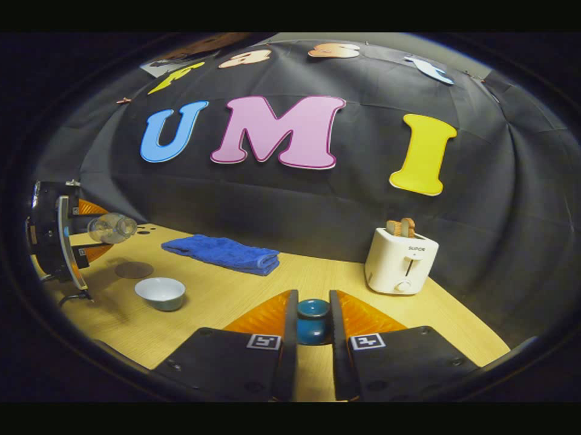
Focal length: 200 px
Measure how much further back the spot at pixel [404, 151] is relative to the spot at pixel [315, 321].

The spot at pixel [404, 151] is 35.3 cm farther back.

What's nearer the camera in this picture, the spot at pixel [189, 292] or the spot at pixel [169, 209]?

The spot at pixel [189, 292], it seems.

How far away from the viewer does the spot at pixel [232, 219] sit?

About 62.3 cm.

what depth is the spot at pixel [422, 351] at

4.4 cm.

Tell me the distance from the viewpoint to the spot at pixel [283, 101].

Approximately 52.7 cm.

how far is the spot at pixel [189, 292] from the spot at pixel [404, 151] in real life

Close to 66.9 cm.

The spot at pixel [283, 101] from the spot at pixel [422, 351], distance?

Close to 69.3 cm.

